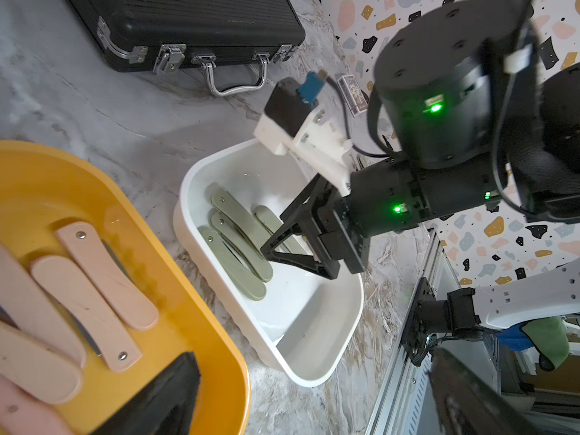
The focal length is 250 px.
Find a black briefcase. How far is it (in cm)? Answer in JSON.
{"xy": [161, 31], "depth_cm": 23.6}
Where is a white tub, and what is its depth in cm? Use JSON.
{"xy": [297, 327], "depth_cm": 32.5}
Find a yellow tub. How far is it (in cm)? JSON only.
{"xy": [30, 188], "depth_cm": 17.4}
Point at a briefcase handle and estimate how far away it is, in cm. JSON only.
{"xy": [203, 59], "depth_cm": 29.5}
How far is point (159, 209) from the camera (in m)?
0.250
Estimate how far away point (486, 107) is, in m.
0.130
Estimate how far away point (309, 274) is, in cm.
36.2
